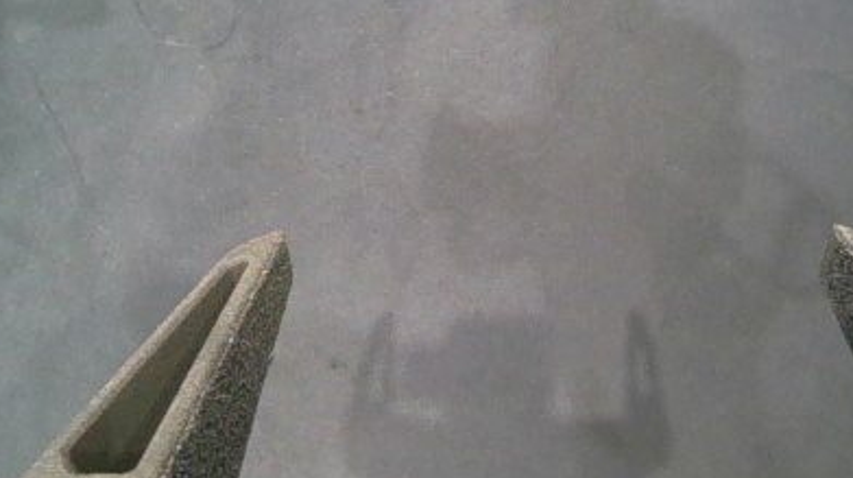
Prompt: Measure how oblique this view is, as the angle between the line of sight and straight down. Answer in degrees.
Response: around 6 degrees

